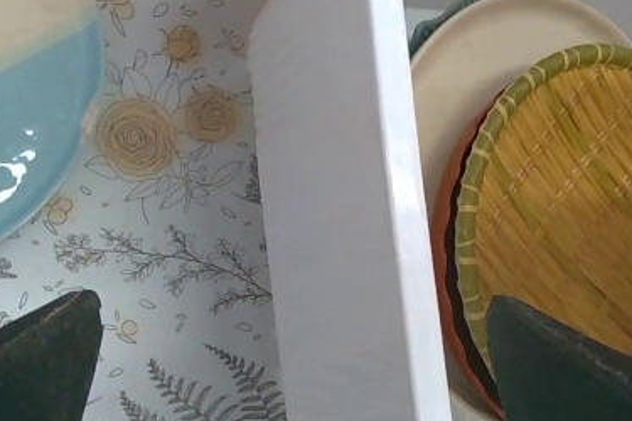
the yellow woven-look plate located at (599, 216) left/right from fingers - 14.3 centimeters to the right.
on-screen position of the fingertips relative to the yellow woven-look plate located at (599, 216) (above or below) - Below.
